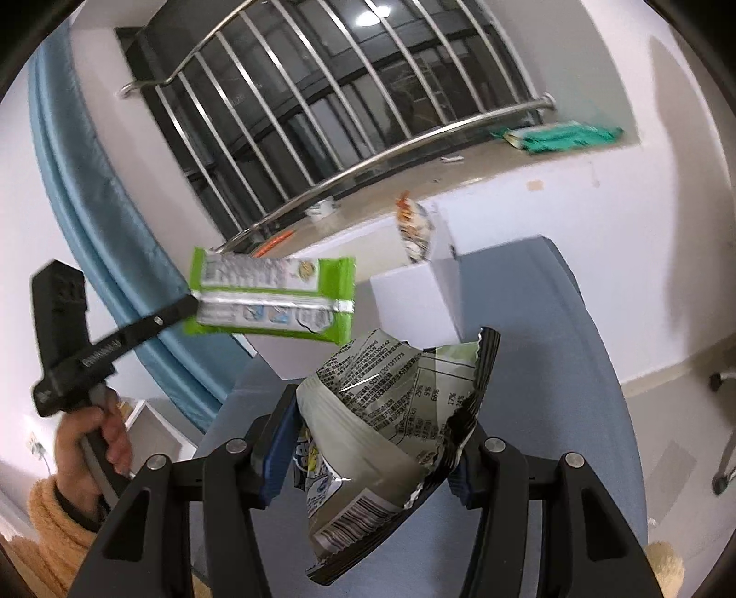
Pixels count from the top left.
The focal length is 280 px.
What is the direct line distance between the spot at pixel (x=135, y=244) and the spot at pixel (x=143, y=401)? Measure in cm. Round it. ~57 cm
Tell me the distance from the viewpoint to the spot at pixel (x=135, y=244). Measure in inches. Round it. The camera is 23 in from the spot at pixel (x=135, y=244).
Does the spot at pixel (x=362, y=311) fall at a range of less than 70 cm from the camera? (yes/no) Yes.
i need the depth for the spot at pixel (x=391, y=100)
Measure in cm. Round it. I'd estimate 67 cm.
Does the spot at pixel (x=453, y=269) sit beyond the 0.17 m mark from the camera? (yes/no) Yes.
